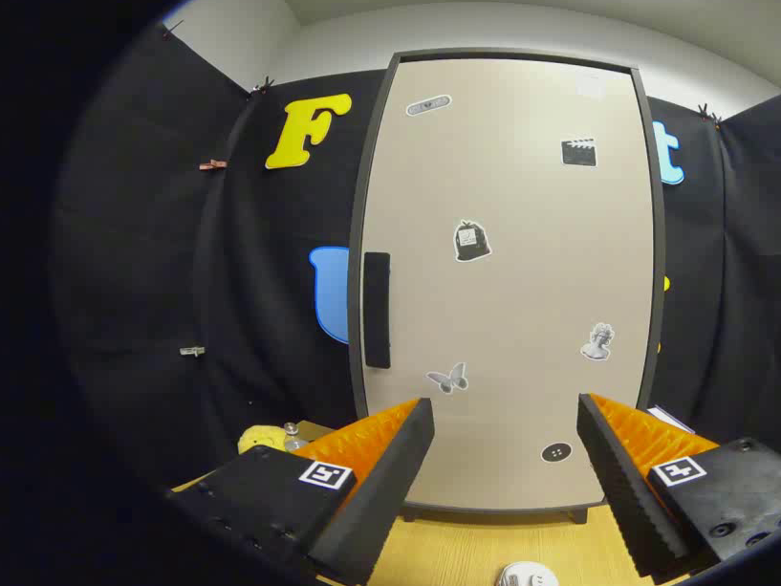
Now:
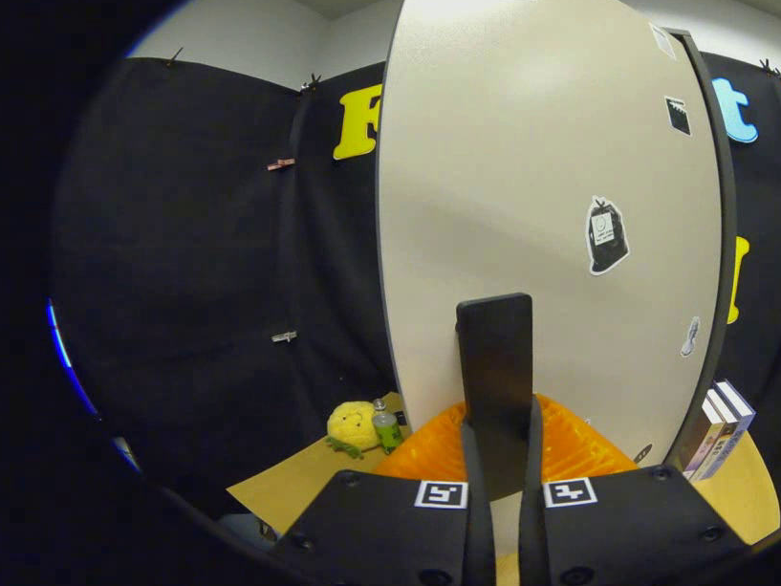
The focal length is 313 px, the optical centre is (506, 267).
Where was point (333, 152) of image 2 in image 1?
[265, 160]
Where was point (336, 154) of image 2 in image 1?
[269, 163]
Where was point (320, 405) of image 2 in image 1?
[229, 428]
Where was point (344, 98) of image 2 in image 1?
[289, 106]
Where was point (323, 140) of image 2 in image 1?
[259, 146]
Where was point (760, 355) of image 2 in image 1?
[686, 383]
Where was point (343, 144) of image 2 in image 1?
[277, 154]
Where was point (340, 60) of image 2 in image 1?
[296, 67]
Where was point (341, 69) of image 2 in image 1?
[294, 76]
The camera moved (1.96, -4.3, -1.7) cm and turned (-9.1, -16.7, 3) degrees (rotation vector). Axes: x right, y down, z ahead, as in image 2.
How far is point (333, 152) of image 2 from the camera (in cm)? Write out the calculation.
Match in image 1: (265, 160)
Lens distortion: too large to triangulate
Depth: about 89.1 cm
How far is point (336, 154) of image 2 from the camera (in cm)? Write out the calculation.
Match in image 1: (269, 163)
Lens distortion: too large to triangulate
Depth: about 88.9 cm
